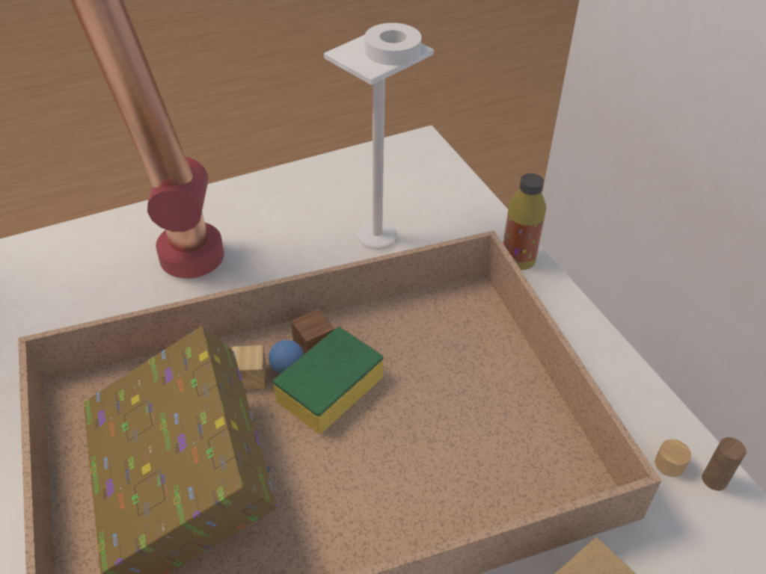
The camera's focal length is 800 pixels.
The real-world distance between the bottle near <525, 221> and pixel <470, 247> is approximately 3.2 inches.
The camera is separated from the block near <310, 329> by 38.6 inches.
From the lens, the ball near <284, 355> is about 37.5 inches away.
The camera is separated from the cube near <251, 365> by 37.1 inches.
